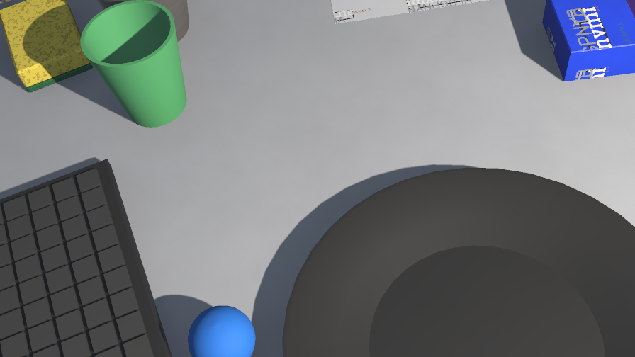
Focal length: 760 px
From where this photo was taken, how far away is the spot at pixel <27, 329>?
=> 50.8 cm
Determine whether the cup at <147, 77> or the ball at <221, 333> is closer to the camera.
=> the ball
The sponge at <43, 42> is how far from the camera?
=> 65.9 cm
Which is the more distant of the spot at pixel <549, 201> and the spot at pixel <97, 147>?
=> the spot at pixel <97, 147>
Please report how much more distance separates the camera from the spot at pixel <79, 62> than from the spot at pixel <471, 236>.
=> 13.4 cm
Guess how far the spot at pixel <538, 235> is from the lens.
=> 51.6 cm
